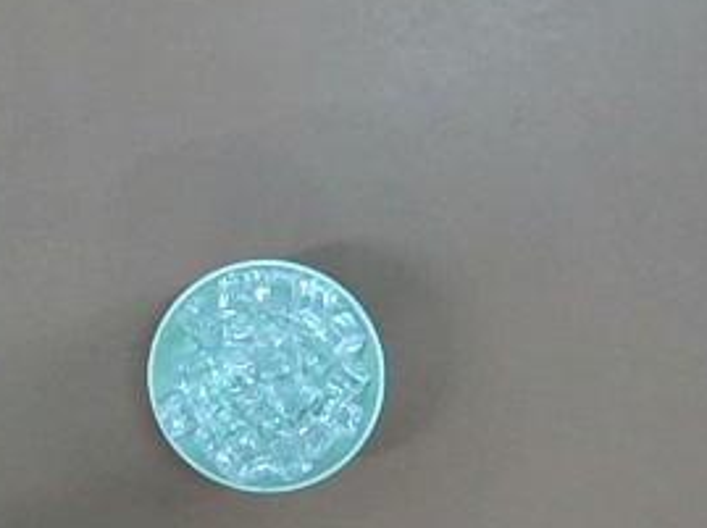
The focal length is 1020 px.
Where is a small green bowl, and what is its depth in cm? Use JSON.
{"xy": [264, 374], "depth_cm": 59.5}
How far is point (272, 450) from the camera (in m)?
0.592
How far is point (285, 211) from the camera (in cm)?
62.0
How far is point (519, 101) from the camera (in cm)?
61.6
